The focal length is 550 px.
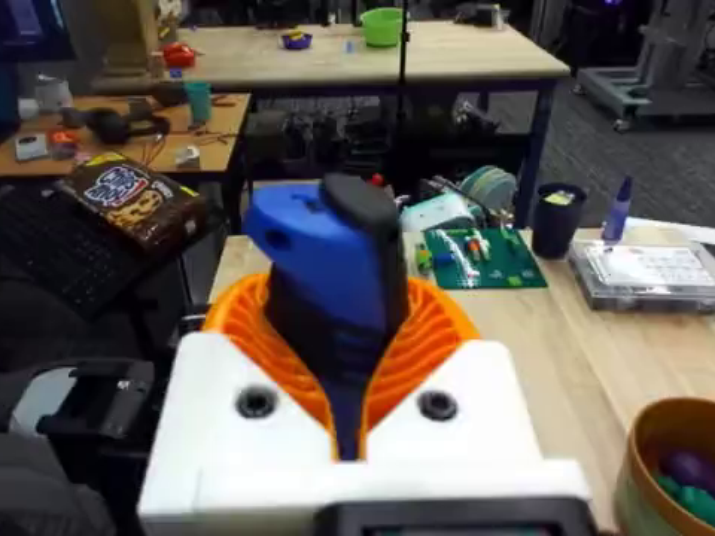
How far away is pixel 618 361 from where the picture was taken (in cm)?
71.0

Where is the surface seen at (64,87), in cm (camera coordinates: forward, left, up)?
(170.0, 94.3, 58.4)

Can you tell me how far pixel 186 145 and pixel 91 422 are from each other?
1256mm

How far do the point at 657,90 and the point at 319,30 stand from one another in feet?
8.360

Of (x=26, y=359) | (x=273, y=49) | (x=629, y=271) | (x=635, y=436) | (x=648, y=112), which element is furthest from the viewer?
(x=648, y=112)

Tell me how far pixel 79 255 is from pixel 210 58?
1.670m

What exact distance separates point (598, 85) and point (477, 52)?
2.126 meters

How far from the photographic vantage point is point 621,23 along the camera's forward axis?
4354 mm

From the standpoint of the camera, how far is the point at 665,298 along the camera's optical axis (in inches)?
30.52

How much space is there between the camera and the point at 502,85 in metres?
2.115

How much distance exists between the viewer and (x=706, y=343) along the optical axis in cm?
73.6

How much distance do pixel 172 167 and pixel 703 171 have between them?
3.017 meters

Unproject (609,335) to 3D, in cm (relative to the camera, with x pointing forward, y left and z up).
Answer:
(74.7, -33.7, -9.1)

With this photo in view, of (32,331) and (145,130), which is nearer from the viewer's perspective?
(145,130)

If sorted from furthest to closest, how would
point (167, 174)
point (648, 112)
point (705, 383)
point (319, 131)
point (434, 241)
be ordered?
point (648, 112) → point (319, 131) → point (167, 174) → point (434, 241) → point (705, 383)

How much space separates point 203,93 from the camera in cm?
162.5

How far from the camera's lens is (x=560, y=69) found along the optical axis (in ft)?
6.906

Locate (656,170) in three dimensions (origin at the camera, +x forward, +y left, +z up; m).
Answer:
(3.173, -1.693, 0.557)

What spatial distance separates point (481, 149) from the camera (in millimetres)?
2315

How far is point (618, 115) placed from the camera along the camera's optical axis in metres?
3.769

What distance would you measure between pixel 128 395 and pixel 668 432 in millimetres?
496

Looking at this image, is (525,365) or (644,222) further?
(644,222)

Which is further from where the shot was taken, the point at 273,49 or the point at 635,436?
the point at 273,49
